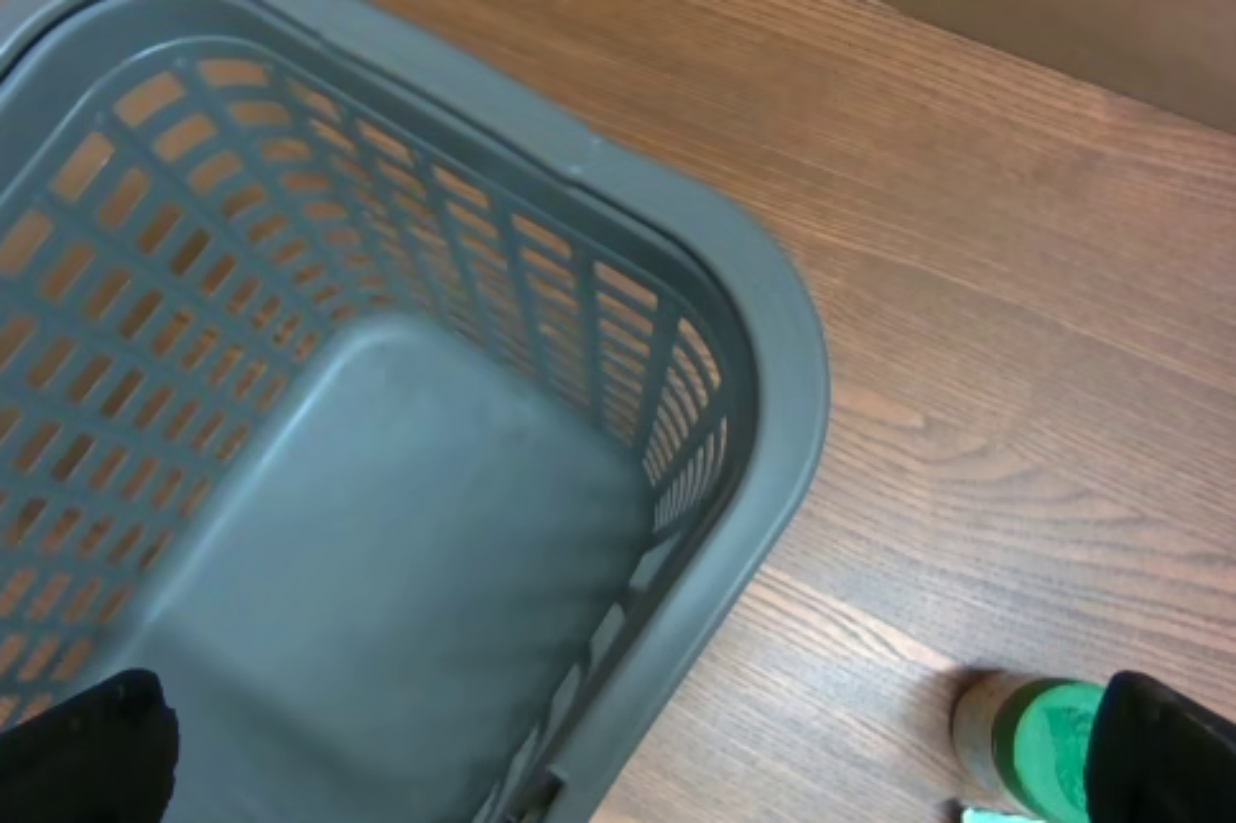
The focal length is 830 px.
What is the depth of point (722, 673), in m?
0.47
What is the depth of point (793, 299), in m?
0.23
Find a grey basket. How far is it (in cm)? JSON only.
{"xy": [301, 378], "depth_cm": 50.3}
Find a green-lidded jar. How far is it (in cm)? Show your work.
Pixel: (1023, 719)
Edges: (1018, 808), (1030, 677)
Apparent size = √((1030 − 1018)² + (808 − 677)²) = 132 px
Actual size ≈ 6.0 cm
Distance from the camera = focal length × actual size ÷ apparent size = 830 × 6.0 ÷ 132 = 37.7 cm
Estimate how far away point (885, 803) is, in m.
0.45
